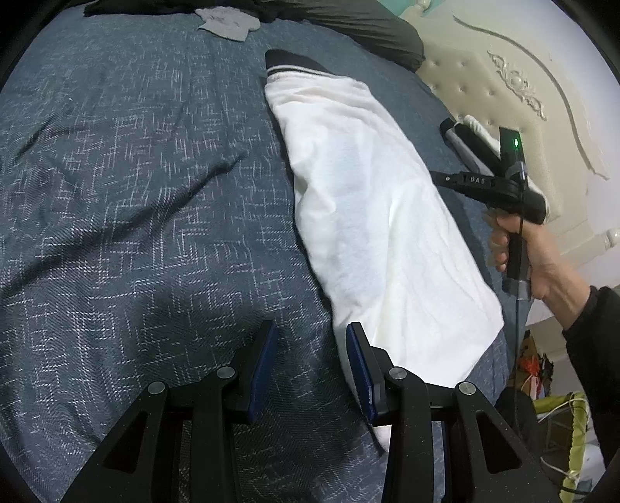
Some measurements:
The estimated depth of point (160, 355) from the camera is 10 cm.
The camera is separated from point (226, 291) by 13 cm.
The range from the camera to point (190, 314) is 12 cm.
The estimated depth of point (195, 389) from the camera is 7 cm.
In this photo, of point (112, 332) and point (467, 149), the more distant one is point (467, 149).
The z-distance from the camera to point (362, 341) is 10 cm.
